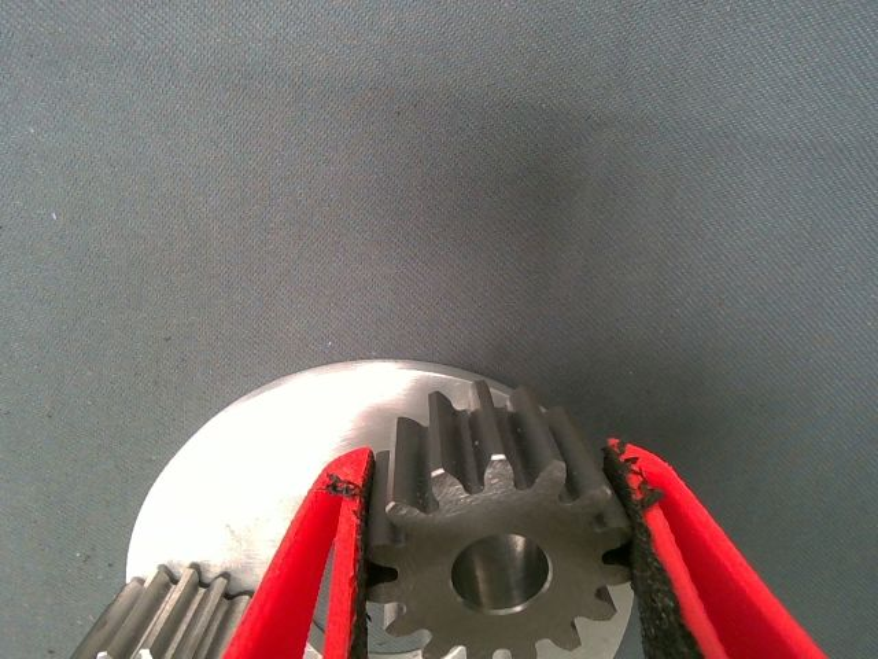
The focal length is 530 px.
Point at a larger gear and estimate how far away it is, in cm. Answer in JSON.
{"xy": [498, 522], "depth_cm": 7.6}
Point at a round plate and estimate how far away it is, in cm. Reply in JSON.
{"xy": [217, 511], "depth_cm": 13.8}
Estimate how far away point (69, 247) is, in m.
0.124
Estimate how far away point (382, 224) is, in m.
0.128
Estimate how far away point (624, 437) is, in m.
0.145
